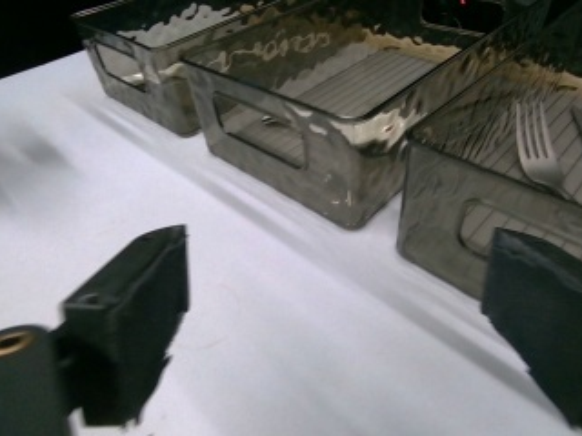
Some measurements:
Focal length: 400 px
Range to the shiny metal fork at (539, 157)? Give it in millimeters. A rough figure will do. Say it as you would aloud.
two hundred sixty-six millimetres
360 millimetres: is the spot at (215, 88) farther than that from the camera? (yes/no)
no
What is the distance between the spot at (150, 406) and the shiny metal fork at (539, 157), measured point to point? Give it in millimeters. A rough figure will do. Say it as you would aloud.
two hundred seventy-nine millimetres
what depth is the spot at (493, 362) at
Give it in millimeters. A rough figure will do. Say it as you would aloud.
one hundred seventy-two millimetres
